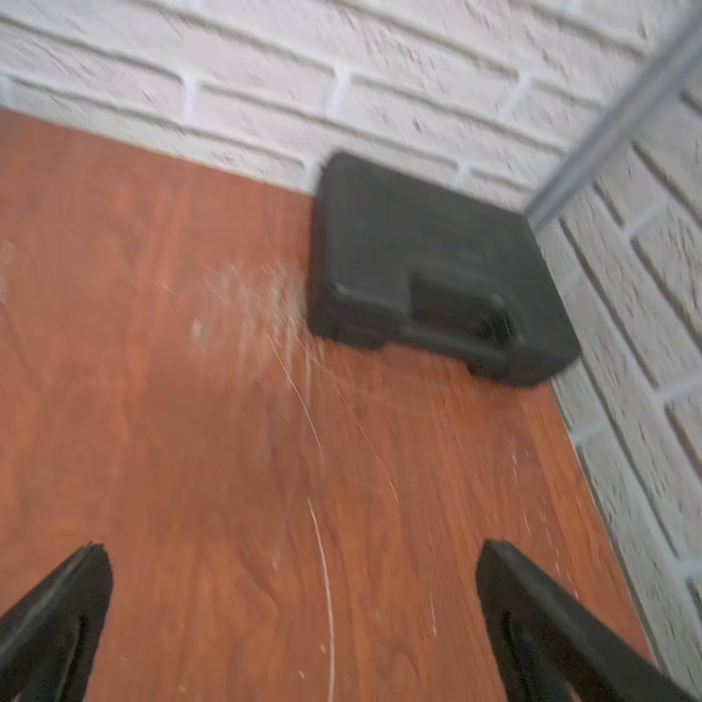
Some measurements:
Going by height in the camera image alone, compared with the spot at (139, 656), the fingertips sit higher.
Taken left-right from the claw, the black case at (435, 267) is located 12 cm right.
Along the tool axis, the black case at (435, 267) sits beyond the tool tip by 27 cm.
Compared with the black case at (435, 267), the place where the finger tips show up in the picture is lower.
